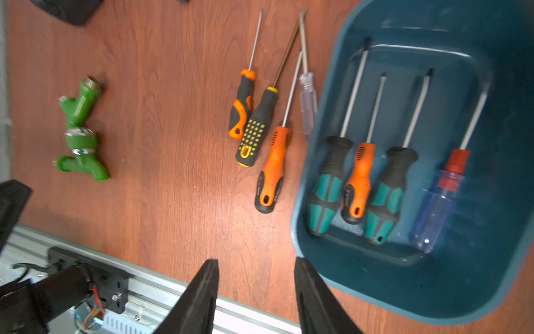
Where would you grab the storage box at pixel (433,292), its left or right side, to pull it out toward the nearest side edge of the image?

right

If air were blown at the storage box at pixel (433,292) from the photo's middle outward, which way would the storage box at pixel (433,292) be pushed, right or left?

right

